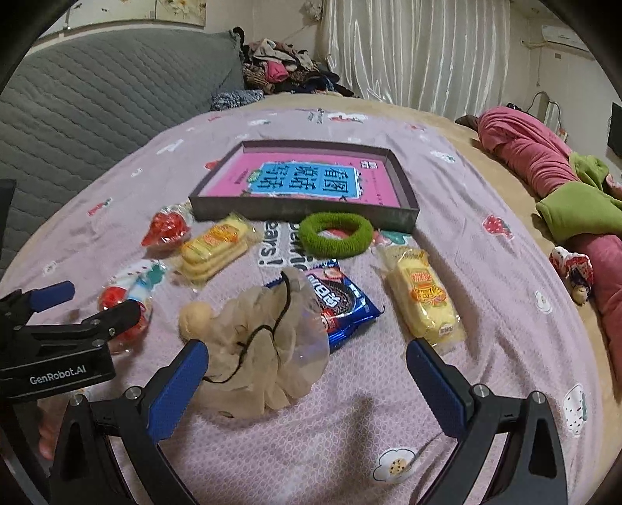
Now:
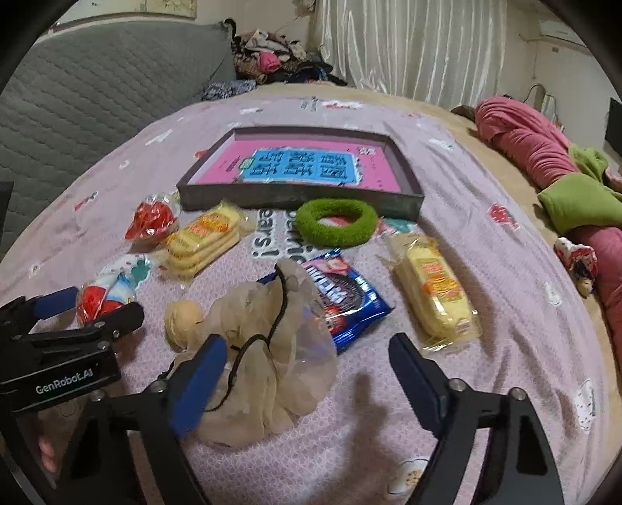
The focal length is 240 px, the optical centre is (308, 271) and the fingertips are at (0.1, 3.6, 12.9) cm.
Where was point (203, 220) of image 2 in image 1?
[214, 230]
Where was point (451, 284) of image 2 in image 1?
[437, 291]
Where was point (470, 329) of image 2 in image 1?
[455, 332]
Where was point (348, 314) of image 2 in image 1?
[341, 316]
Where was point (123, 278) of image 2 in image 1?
[141, 280]
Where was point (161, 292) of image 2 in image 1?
[175, 294]
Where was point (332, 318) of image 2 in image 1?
[326, 320]
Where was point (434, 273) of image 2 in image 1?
[422, 281]
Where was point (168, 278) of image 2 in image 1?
[182, 282]
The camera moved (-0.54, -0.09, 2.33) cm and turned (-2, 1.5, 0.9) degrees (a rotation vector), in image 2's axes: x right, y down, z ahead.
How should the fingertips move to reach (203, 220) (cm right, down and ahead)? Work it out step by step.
In image 1: (214, 230)
Lens distortion: small
With the camera's turn undone = (214, 230) rotated by (2, -1.5, -0.9) degrees = (205, 222)
Parallax in x = 205 − 203 = 2 px, too small to triangulate
Estimated depth ≈ 21.0 cm
Right of the camera ≈ -10.1 cm
Down from the camera ≈ -4.9 cm
Offset = (right, down, depth) − fingertips = (-10.1, -4.9, 21.0) − (0.1, 3.6, 12.9) = (-10.2, -8.5, 8.1) cm
Would closing now pinch that exact spot? no
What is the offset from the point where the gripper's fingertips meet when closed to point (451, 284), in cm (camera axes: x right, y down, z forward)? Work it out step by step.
In image 1: (437, 291)
Lens distortion: too large to triangulate
Estimated depth ≈ 15.9 cm
Right of the camera ≈ 10.8 cm
Down from the camera ≈ 1.0 cm
Offset = (right, down, depth) − fingertips = (10.8, 1.0, 15.9) − (0.1, 3.6, 12.9) = (10.7, -2.6, 3.0) cm
Would closing now pinch that exact spot? no
